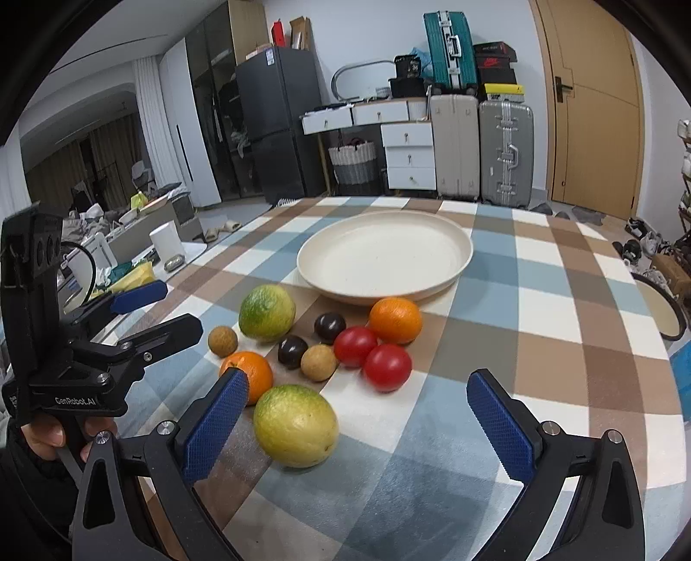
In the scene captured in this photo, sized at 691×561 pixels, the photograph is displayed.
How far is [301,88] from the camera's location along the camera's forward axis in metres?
1.909

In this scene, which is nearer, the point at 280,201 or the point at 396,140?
the point at 396,140

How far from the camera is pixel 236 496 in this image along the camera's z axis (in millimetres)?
116

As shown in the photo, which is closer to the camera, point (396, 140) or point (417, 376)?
point (417, 376)

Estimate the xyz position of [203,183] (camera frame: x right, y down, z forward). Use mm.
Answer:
(-2296, -1715, 3191)

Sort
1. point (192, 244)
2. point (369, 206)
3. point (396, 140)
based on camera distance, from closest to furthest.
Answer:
1. point (369, 206)
2. point (192, 244)
3. point (396, 140)

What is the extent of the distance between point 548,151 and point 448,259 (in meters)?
2.612

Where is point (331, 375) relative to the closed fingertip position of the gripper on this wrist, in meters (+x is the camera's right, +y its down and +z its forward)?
(-0.020, 0.020, 0.059)

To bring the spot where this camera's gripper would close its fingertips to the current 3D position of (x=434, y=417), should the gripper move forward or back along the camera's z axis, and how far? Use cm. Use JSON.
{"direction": "forward", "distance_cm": 2.1}

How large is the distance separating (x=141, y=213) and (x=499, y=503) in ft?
5.240

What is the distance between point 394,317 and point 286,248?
0.862 feet

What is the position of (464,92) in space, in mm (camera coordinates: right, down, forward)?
(744, -1448, 1323)

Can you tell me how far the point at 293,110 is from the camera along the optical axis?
193.7cm

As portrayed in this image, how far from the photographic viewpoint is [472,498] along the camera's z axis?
0.103 metres

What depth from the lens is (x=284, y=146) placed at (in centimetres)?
217.2

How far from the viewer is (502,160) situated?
1.460 m

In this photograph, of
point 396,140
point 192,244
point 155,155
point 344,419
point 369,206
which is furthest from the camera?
point 155,155

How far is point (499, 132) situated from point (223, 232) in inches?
98.08

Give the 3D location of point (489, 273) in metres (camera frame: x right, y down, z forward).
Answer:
(0.141, -0.027, 0.259)

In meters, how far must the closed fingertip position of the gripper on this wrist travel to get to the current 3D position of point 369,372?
0.036

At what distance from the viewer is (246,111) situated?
205.5 cm

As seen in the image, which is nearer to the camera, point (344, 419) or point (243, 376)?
point (243, 376)

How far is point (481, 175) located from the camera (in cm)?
163.9

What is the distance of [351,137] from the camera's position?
2.347 meters

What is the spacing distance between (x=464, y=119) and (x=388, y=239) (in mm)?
1719

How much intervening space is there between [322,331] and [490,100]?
2023 mm

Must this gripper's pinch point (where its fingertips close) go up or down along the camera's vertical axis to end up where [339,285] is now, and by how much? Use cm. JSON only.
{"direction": "up", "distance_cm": 5.0}
